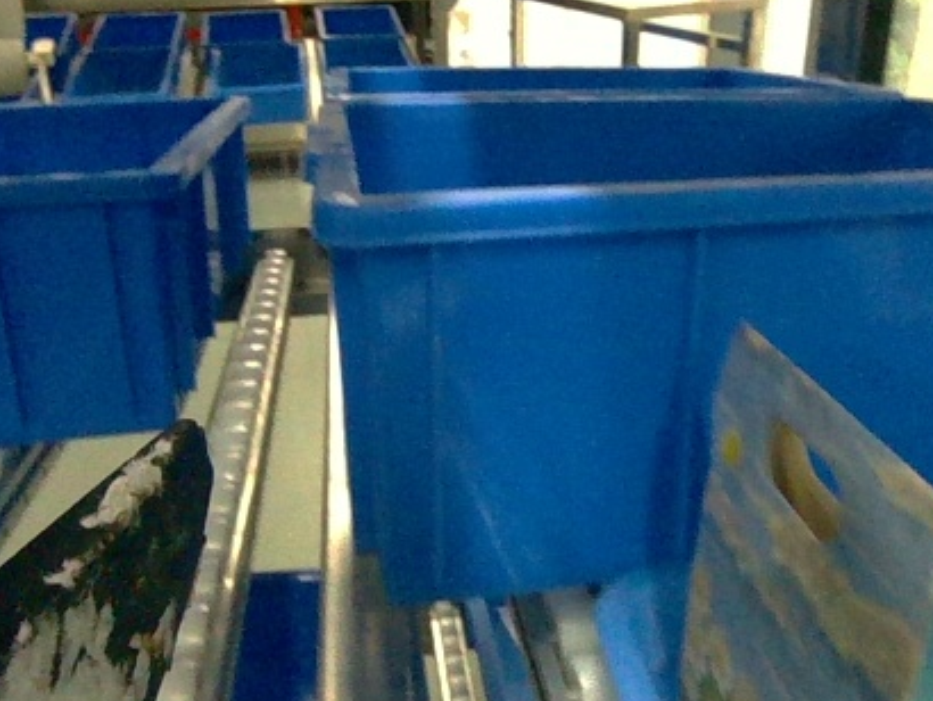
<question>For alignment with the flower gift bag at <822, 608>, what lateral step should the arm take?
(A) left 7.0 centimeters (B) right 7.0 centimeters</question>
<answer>B</answer>
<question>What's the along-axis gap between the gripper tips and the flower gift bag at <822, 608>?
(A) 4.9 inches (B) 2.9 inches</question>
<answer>B</answer>
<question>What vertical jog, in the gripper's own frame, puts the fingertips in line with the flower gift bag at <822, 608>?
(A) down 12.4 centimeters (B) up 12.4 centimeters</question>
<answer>A</answer>
